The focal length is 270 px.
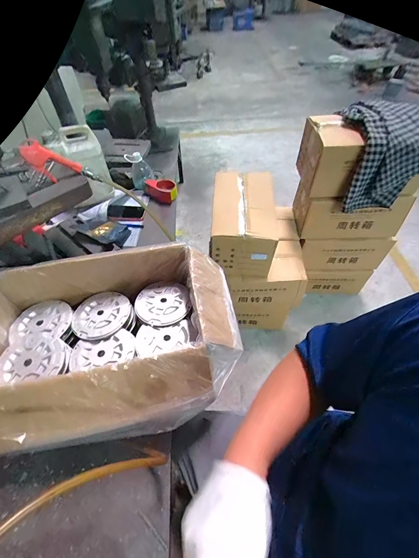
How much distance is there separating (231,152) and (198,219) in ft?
3.09

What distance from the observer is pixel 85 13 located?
3.018 ft

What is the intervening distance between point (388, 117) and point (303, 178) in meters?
0.33

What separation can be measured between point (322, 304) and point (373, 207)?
637 mm

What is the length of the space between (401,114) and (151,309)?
97.3 centimetres

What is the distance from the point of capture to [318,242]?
124.7 centimetres

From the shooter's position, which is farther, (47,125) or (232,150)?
(232,150)

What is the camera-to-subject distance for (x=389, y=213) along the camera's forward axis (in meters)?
1.07

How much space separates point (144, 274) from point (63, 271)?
0.588ft

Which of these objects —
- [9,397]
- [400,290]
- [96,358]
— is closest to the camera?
[9,397]

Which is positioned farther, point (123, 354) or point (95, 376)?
point (123, 354)

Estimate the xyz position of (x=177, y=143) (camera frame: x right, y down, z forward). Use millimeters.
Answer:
(-226, -944, 1850)

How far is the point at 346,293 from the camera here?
1.49m

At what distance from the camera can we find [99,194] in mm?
1004

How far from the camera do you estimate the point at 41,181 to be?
0.62 m

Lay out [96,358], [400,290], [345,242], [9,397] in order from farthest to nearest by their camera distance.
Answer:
1. [400,290]
2. [345,242]
3. [96,358]
4. [9,397]

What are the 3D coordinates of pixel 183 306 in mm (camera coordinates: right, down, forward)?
(-63, 66, 635)

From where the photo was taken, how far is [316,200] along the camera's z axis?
106.5 cm

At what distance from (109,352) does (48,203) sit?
1.164 ft

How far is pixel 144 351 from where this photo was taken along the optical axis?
582 millimetres

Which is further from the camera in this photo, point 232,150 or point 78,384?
point 232,150

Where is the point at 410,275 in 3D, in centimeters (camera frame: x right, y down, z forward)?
(114.0, -1.9, 151.2)

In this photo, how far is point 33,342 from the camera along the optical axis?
0.57 metres
